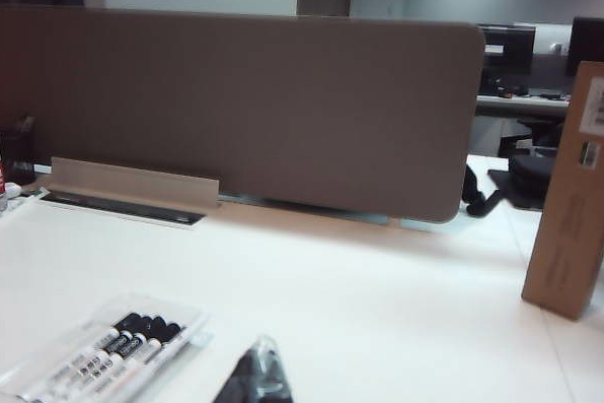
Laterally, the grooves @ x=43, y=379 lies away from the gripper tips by 8 in left.
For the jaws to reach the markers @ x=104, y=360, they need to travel 7 in left, 11 in down and 8 in forward.
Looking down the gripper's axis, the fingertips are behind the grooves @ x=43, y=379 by 7 in.
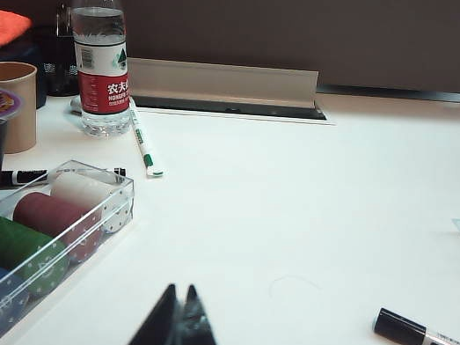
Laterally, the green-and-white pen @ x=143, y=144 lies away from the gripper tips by 4 in left.
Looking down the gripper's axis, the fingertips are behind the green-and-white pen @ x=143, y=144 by 15 in.
